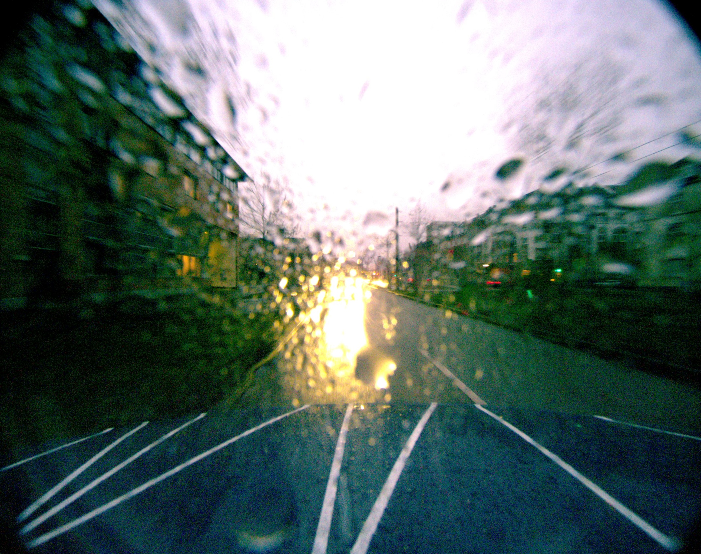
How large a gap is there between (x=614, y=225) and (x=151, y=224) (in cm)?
7115

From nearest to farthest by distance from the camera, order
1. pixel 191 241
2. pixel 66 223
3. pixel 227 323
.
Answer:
1. pixel 227 323
2. pixel 66 223
3. pixel 191 241

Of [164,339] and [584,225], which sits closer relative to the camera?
[164,339]

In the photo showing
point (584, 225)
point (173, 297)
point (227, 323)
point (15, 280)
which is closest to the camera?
point (227, 323)

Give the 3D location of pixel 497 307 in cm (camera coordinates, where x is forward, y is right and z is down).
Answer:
(1160, 687, 130)

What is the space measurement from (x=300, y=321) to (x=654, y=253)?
43.9 m

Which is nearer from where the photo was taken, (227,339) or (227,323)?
(227,339)

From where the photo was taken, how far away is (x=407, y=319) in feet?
31.5

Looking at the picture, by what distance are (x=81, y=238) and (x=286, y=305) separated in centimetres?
1000

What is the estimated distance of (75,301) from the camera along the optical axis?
11147mm

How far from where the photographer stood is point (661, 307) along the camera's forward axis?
39.1 ft

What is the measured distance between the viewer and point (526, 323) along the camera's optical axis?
7182mm

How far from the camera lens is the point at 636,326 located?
7848mm

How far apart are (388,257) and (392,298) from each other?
528 inches

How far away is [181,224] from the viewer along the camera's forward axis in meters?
22.6

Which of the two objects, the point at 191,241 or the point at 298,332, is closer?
the point at 298,332

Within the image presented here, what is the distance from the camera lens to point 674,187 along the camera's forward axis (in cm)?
2778

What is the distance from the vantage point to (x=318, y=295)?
21.8 meters

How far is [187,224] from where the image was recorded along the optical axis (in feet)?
74.2

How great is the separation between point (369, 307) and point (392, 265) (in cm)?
1613

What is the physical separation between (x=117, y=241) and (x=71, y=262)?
2805 mm

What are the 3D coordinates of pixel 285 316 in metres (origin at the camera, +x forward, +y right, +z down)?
(9.99, -2.67, 1.47)

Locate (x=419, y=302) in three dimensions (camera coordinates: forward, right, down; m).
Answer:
(14.51, 4.00, 1.35)
